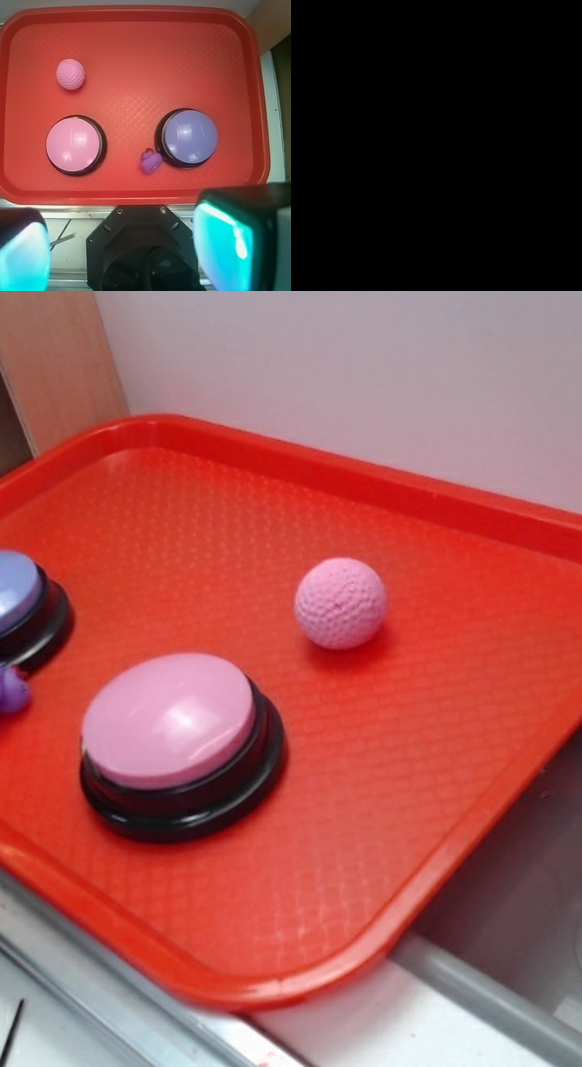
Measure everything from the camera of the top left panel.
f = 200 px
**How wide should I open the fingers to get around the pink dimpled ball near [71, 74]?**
0.039 meters.

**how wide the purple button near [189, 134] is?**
0.075 meters.

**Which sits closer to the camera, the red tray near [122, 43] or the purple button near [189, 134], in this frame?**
The purple button.

